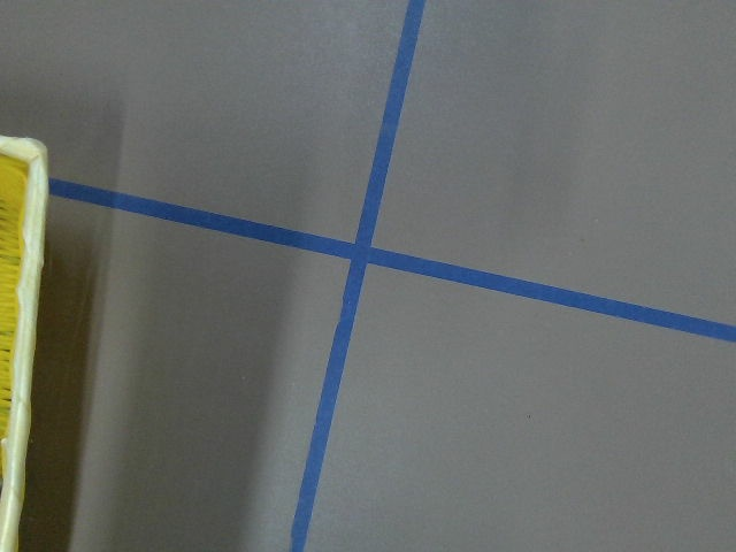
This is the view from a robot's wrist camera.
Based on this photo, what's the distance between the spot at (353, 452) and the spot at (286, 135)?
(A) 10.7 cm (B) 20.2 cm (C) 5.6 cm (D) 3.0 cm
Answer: B
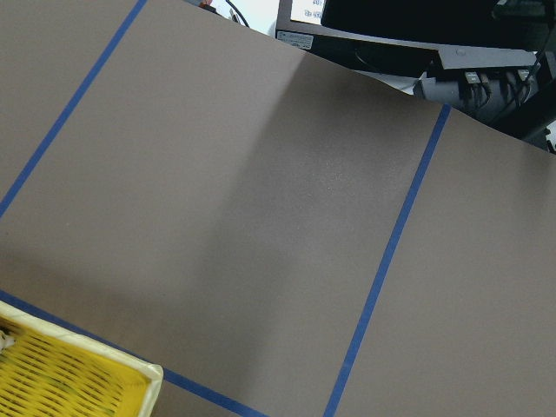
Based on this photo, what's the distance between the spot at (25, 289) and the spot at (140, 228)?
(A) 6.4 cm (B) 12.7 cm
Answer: B
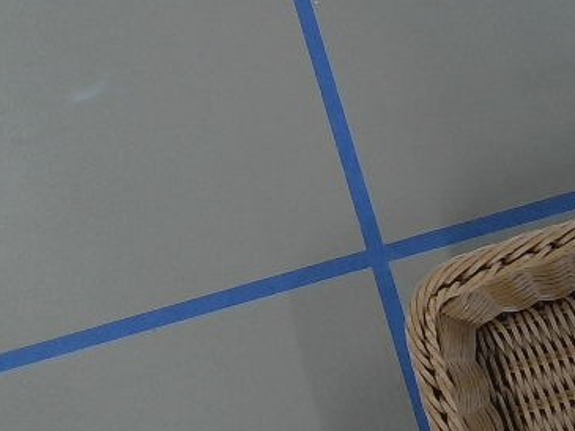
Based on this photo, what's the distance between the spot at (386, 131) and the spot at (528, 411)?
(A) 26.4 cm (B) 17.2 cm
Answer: B
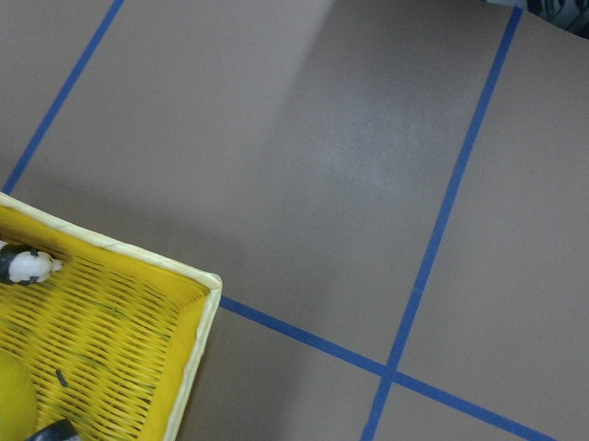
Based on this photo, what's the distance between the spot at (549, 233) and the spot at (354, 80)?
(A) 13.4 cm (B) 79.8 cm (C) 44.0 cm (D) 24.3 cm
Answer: D
